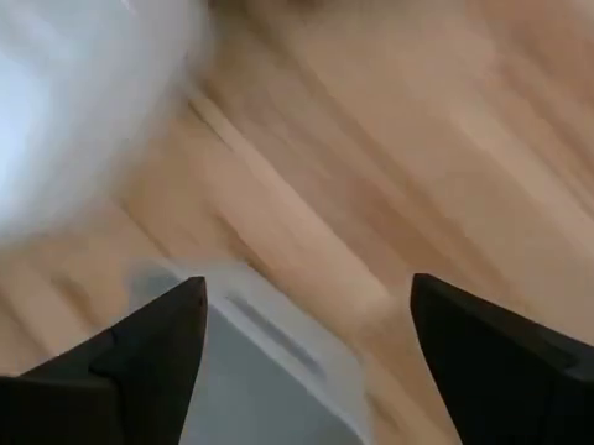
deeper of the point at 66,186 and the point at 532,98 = The point at 66,186.
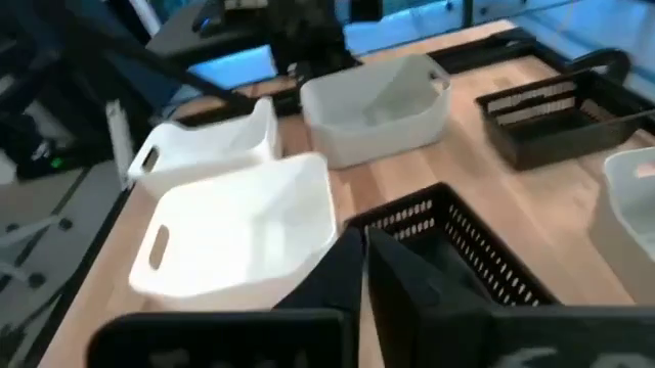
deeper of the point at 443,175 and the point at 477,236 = The point at 443,175.
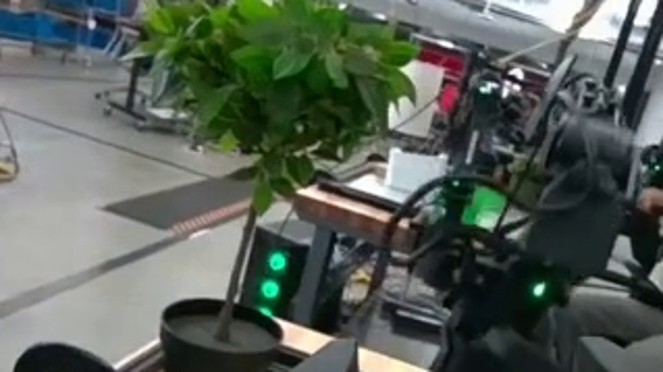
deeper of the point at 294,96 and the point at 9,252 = The point at 9,252.
